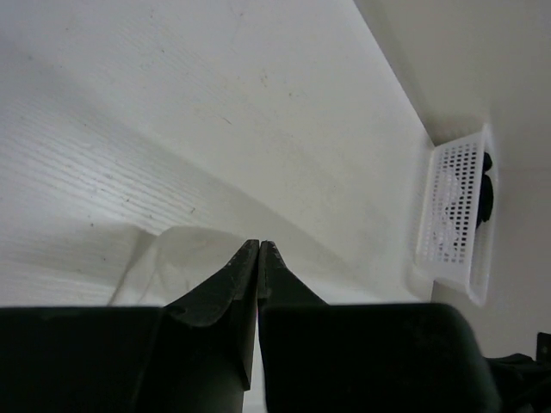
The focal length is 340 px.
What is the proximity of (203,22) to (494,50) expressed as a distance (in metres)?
0.461

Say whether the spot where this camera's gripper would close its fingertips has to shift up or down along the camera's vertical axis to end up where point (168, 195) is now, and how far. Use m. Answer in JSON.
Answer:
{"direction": "up", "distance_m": 0.028}

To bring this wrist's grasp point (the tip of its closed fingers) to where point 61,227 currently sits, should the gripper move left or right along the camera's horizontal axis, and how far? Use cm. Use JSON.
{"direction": "left", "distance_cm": 12.1}

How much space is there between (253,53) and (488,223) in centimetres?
75.9

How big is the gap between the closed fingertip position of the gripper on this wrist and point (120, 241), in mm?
125

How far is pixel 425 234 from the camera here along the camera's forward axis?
0.685 meters

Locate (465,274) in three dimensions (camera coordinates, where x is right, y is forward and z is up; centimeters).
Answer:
(34.9, 59.2, -11.2)

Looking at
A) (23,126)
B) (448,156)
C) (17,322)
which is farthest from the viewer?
(448,156)

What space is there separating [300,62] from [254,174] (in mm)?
145

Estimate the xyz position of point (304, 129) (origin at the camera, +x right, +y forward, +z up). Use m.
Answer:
(0.040, 0.380, 0.093)

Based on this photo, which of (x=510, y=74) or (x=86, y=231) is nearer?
(x=86, y=231)

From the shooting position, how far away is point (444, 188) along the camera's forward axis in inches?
27.27

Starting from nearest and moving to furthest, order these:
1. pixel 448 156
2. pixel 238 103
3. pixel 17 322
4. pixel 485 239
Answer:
pixel 17 322 → pixel 238 103 → pixel 448 156 → pixel 485 239

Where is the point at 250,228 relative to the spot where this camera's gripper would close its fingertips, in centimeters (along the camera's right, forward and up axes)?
(-1.4, 17.3, 0.0)

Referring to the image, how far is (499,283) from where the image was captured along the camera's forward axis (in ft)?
2.509

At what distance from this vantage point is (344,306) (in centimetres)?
3.4

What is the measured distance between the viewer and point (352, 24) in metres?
0.452

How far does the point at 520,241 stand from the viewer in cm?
76.8

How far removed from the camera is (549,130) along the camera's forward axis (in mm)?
640

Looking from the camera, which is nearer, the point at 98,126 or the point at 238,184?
the point at 98,126

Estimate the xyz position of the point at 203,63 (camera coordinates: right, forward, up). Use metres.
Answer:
(-0.054, 0.273, 0.121)

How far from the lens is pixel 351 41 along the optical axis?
45.2 cm

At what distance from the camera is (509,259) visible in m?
0.771

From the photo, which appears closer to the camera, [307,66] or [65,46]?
[65,46]

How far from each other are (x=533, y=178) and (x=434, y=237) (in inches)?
13.64

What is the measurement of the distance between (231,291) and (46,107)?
0.178 meters

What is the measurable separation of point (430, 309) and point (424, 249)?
2.333 feet
